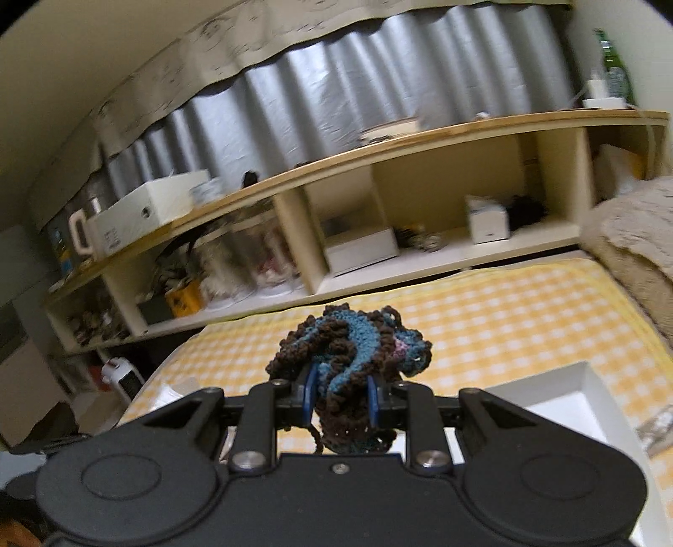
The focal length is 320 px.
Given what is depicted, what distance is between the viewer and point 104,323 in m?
1.04

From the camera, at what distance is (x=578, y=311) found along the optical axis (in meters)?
0.41

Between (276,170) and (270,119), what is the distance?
169 millimetres

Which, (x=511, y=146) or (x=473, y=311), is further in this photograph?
(x=511, y=146)

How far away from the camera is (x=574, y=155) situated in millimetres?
514

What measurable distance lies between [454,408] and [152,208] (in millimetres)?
768

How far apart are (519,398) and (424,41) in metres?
0.92

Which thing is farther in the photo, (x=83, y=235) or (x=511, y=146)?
(x=83, y=235)

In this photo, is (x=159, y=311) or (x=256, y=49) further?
(x=159, y=311)

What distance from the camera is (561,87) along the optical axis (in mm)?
627

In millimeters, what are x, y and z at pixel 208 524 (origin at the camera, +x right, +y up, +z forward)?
(-23, -41, 40)

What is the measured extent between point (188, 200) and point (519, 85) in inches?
39.37

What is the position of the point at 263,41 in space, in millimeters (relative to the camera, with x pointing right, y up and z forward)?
(-241, 764, 707)

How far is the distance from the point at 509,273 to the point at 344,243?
0.39 metres

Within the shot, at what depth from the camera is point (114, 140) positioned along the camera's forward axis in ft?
2.94

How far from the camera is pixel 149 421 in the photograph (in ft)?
0.23

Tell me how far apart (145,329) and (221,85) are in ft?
2.84

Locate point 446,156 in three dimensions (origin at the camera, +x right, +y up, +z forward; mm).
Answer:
(280, 360, 753)

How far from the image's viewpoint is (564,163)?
57.2 cm

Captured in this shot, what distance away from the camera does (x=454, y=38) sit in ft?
2.12

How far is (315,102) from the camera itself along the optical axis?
0.80 meters

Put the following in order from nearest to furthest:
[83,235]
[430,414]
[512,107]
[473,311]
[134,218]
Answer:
[430,414]
[473,311]
[134,218]
[512,107]
[83,235]

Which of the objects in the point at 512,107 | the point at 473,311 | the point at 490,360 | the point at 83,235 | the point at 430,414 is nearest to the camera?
the point at 430,414
